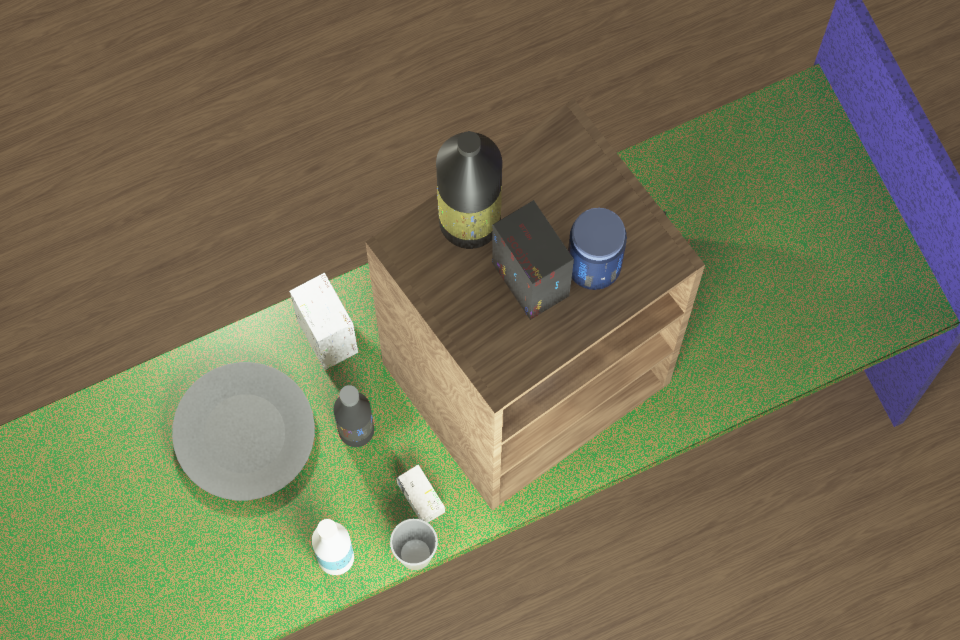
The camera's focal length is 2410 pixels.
Let me know the depth of the box @ (324, 321).
Approximately 3.87 metres
Let me know the depth of the bottle @ (353, 417).
Approximately 3.84 metres
The spot at pixel (435, 340) is how far from the camera?
Approximately 3.40 metres
